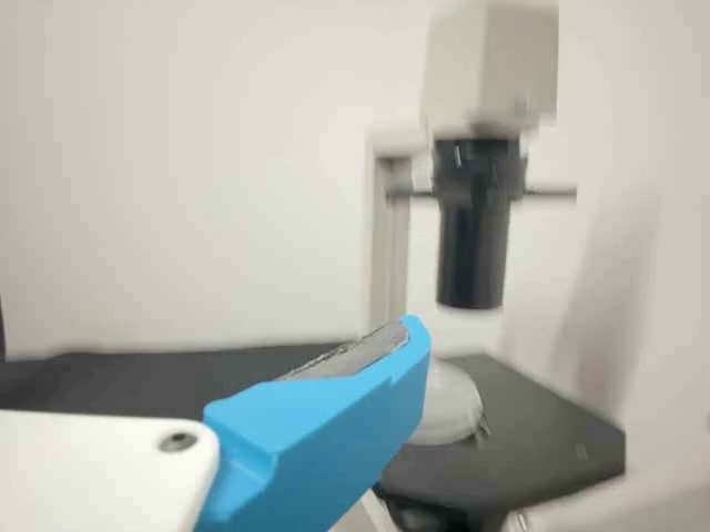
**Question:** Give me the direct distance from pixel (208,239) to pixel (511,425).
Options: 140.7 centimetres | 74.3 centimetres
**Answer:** 74.3 centimetres

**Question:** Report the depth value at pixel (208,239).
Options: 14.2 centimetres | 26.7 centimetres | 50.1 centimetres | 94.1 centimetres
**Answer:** 94.1 centimetres

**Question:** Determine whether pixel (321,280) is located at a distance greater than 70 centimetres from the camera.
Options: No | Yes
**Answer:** Yes

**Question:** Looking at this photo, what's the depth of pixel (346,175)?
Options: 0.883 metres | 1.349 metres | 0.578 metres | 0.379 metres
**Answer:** 0.883 metres

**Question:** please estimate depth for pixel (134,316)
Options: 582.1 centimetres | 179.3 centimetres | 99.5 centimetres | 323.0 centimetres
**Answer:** 99.5 centimetres

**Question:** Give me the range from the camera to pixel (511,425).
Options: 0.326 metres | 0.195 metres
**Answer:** 0.326 metres

